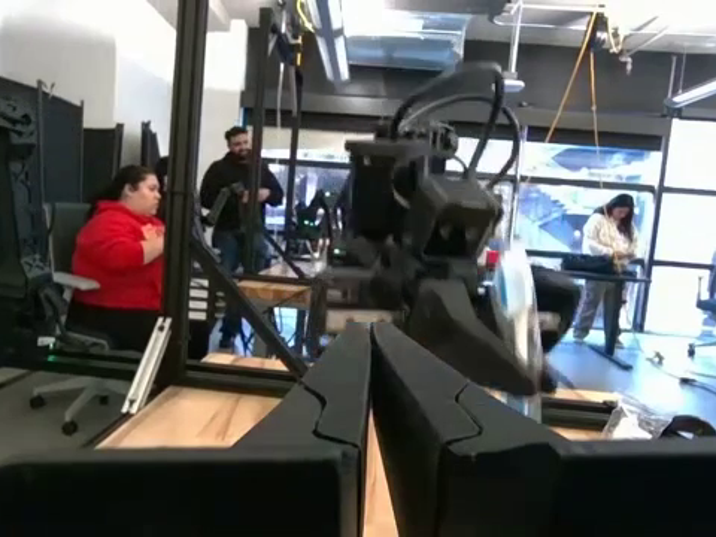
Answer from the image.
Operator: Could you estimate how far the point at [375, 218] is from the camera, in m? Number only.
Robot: 0.36
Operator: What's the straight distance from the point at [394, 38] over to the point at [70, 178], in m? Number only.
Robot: 2.76
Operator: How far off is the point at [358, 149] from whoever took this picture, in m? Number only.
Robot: 0.35
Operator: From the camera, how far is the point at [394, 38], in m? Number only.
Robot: 4.05
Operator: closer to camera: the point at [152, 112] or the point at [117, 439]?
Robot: point at [117, 439]
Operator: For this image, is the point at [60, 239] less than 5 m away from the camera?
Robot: Yes
